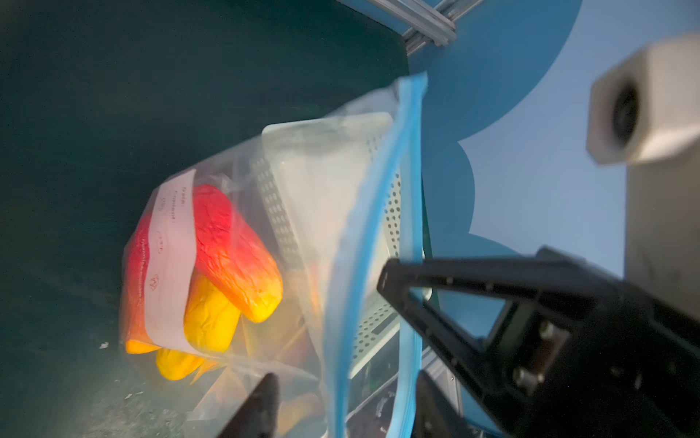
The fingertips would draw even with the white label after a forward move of 98 mm.
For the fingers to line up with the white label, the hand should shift 135 mm left.
